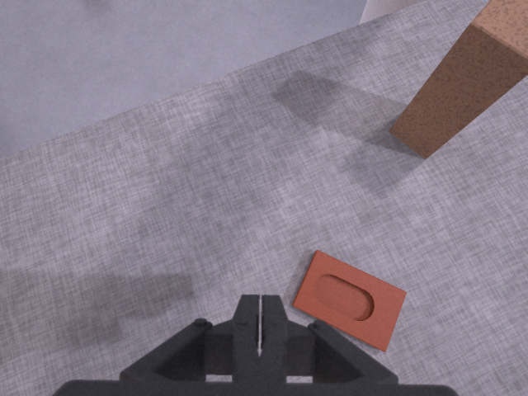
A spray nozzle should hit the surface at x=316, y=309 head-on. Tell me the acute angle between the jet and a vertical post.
Roughly 0°
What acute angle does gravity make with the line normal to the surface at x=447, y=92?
Roughly 90°
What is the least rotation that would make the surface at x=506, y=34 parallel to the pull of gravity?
Roughly 90°
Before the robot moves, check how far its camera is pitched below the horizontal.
Roughly 74°
